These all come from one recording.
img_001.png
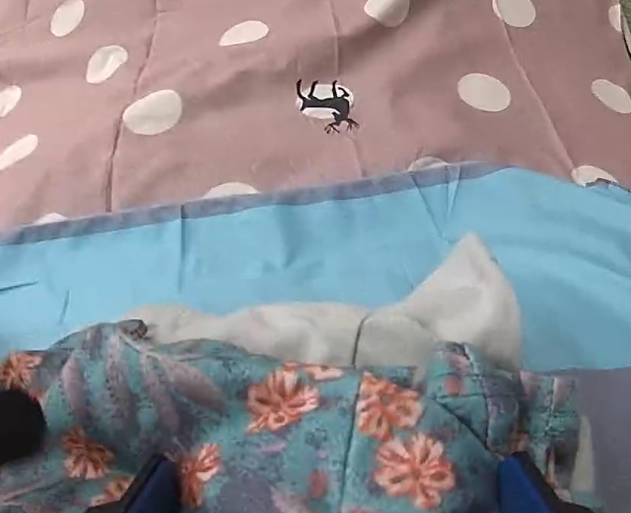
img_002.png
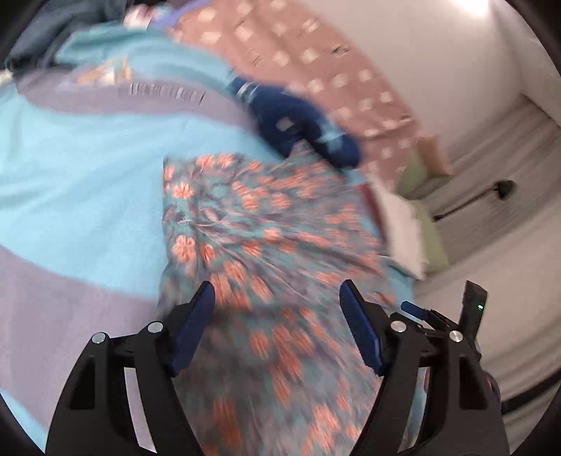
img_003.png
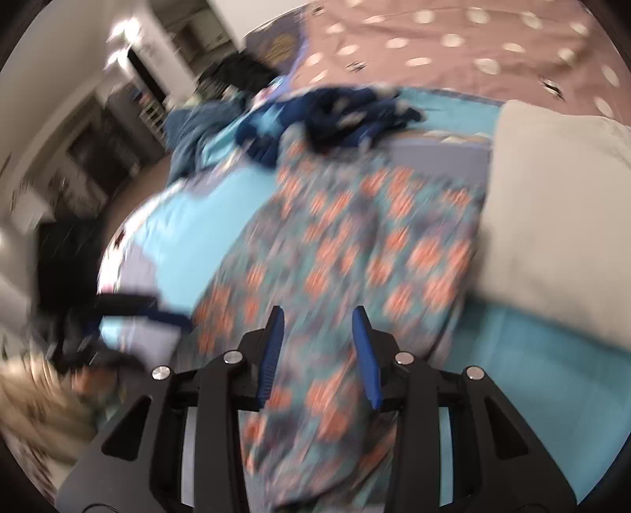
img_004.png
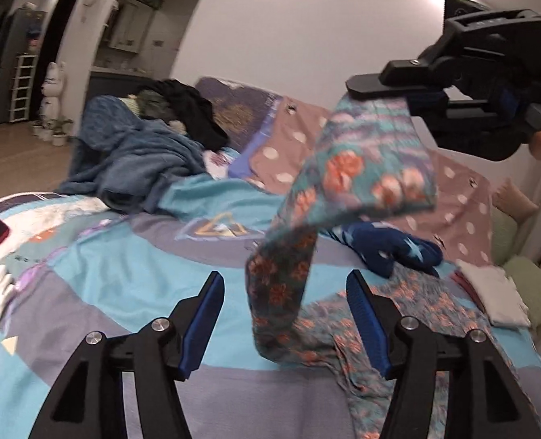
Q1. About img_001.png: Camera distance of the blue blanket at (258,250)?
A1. 38.2 centimeters

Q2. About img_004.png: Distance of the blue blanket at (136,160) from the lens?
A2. 60.9 centimeters

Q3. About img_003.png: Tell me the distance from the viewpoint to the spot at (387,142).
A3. 27.4 centimeters

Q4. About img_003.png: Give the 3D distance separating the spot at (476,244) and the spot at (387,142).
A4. 19.5 centimeters

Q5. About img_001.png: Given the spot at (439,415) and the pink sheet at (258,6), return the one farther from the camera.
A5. the pink sheet at (258,6)

